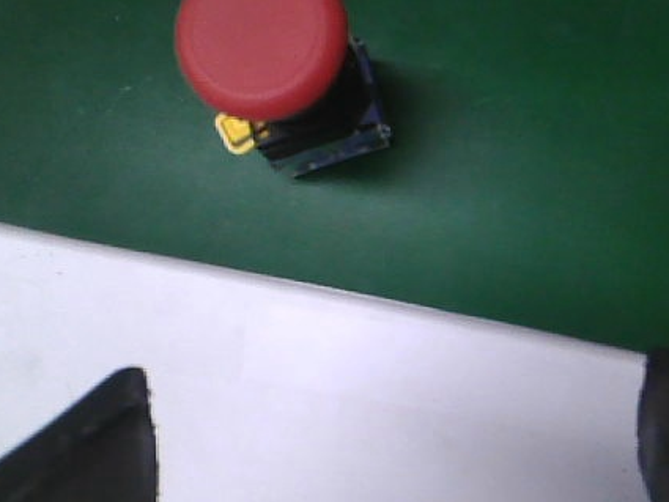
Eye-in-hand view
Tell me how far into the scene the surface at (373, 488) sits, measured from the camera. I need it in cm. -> 29.4 cm.
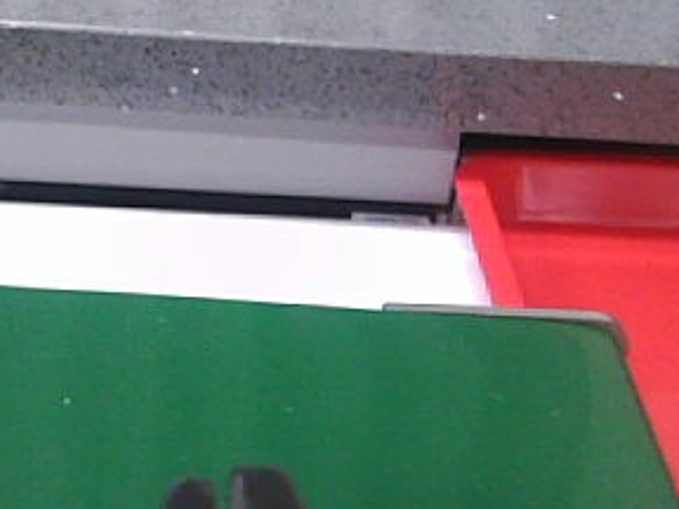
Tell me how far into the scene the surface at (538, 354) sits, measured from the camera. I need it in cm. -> 36.9 cm.
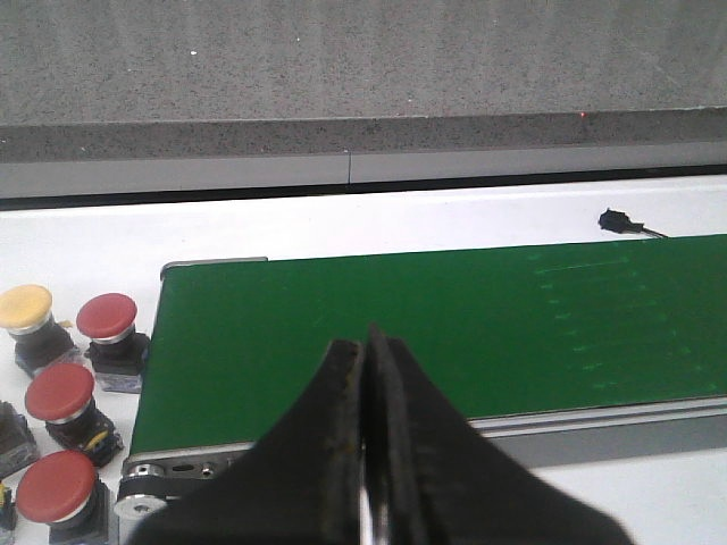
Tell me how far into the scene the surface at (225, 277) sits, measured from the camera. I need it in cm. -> 41.7 cm.
